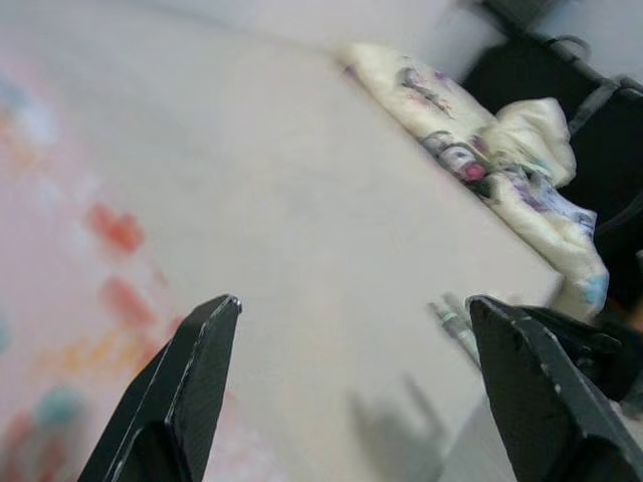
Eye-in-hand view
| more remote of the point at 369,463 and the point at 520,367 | The point at 369,463. |
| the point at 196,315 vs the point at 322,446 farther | The point at 322,446. |
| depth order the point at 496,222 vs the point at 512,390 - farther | The point at 496,222. |
